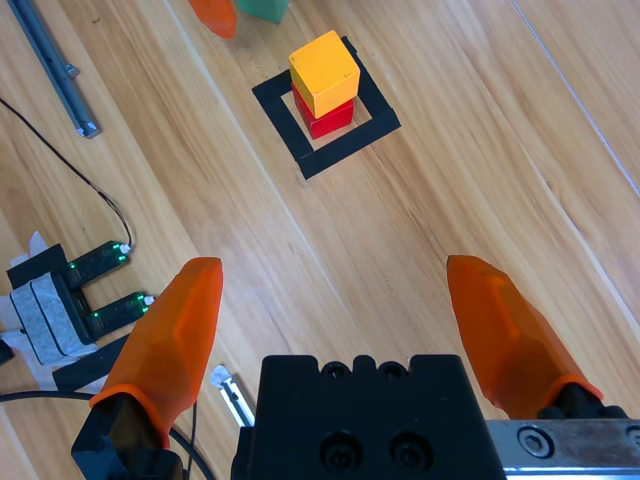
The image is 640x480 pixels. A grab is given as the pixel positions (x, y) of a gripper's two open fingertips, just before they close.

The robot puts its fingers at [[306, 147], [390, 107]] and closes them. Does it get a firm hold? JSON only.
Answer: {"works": false, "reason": "misses"}

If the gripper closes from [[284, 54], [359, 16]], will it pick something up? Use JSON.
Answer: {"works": false, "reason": "slips"}

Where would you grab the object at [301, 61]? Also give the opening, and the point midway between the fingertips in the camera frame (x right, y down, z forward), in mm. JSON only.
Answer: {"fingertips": [[287, 110], [361, 60]], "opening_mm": 73, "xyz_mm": [4, -132, 317]}

